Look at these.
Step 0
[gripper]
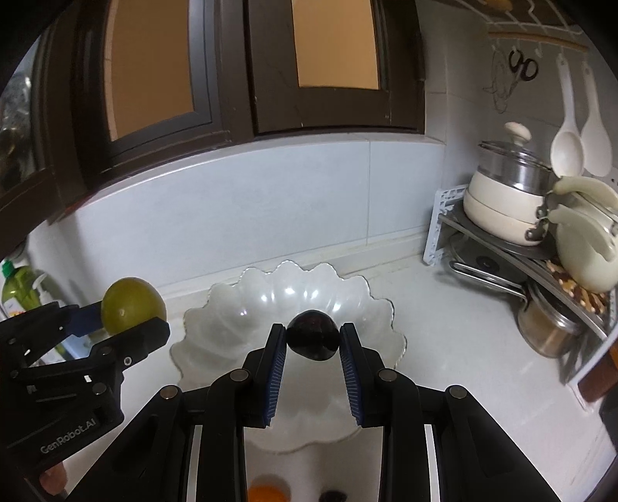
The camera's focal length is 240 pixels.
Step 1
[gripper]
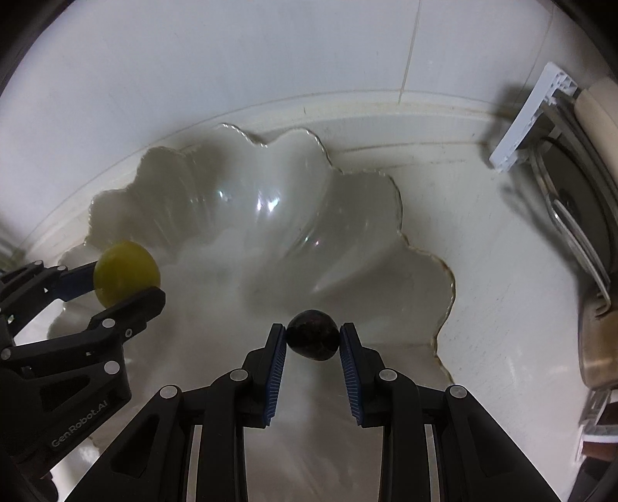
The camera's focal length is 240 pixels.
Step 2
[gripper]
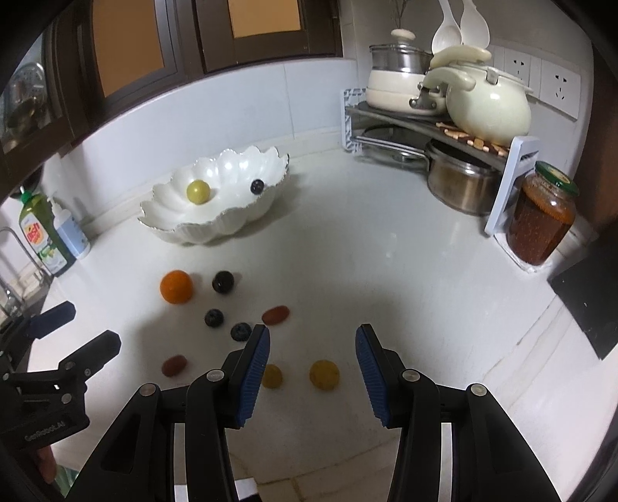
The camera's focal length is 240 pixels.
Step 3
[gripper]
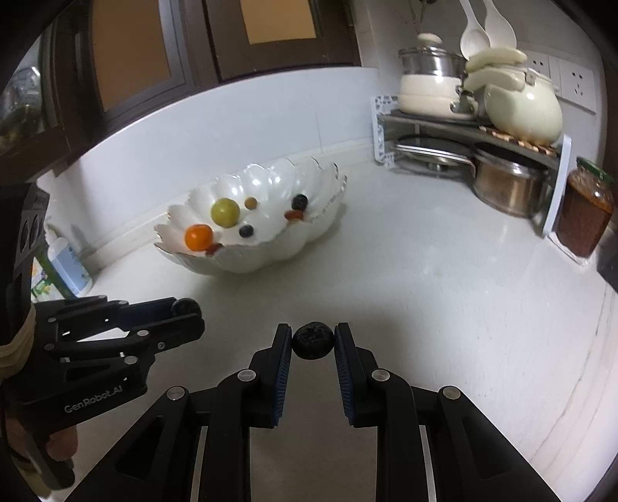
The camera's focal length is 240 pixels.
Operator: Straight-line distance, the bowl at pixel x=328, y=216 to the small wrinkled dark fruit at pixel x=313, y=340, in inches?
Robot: 6.9 in
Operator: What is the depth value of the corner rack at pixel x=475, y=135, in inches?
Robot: 10.9 in
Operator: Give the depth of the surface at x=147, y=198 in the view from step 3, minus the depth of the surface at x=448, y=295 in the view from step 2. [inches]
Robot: 6.3 in
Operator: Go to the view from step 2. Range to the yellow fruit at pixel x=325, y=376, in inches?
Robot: 7.0 in
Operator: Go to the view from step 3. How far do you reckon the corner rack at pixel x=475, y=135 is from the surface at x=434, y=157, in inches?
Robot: 4.2 in
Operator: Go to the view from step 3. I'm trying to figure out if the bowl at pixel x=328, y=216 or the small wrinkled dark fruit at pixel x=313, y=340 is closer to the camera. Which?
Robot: the small wrinkled dark fruit
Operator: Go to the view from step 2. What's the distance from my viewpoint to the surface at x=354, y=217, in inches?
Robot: 14.2 in
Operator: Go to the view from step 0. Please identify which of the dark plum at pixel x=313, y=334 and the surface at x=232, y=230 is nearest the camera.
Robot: the dark plum at pixel x=313, y=334
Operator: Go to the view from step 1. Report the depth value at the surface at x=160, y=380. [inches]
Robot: 5.5 in
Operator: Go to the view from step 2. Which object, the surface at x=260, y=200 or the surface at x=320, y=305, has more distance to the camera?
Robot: the surface at x=260, y=200
